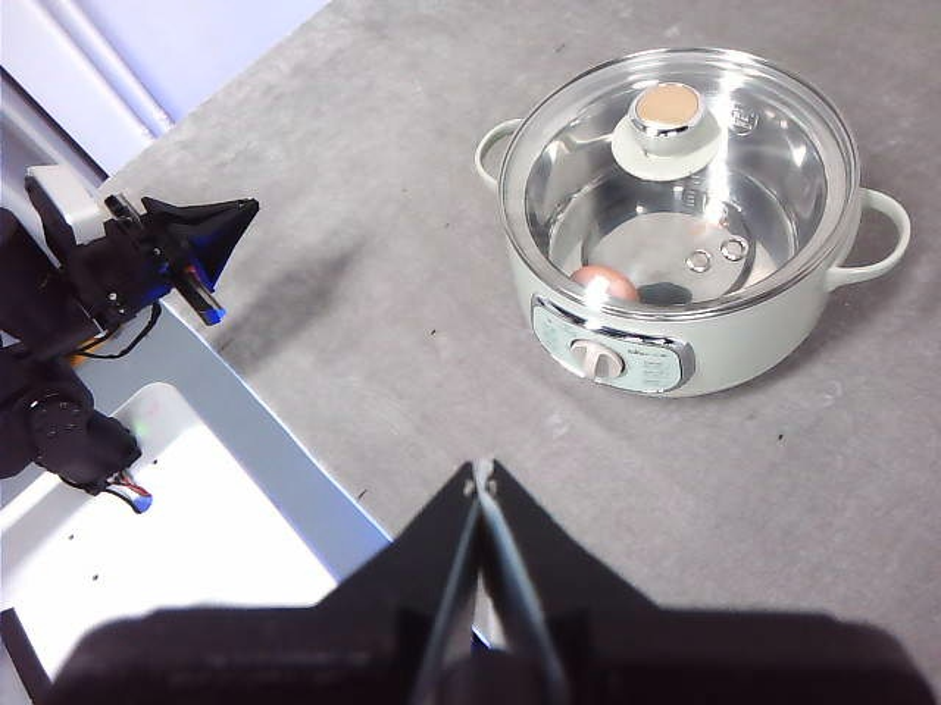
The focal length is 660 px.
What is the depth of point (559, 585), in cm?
8.4
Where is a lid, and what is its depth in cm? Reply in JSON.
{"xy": [750, 163], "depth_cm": 51.5}
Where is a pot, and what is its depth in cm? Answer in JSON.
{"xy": [735, 360], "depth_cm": 45.1}
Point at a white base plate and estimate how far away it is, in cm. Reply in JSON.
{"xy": [178, 545], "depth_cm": 55.3}
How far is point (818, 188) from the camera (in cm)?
45.3
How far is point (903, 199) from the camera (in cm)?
56.7
